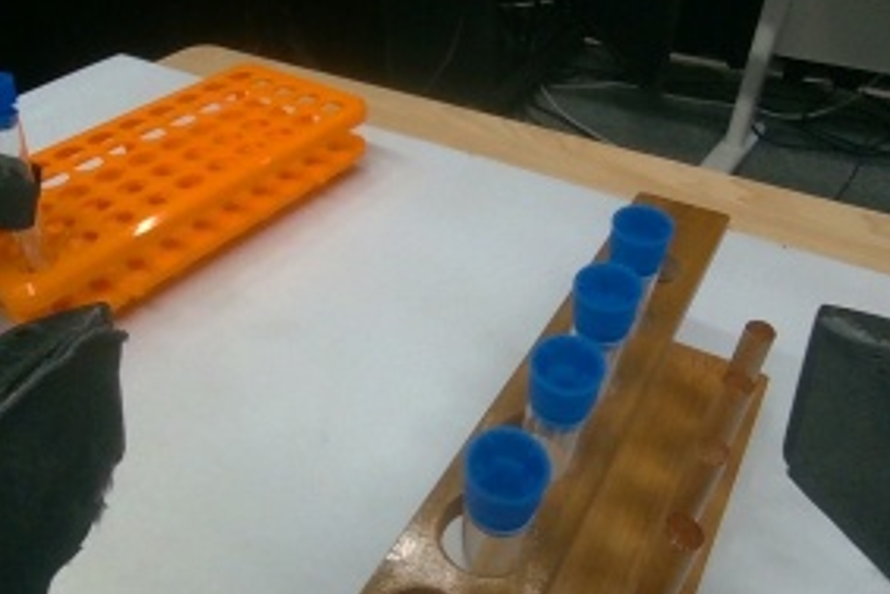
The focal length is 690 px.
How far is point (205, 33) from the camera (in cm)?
158.5
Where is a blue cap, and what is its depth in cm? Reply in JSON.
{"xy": [507, 469], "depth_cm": 13.2}
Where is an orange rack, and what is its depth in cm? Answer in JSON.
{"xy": [180, 174], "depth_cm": 38.0}
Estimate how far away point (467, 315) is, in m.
0.347
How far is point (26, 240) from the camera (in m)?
0.309
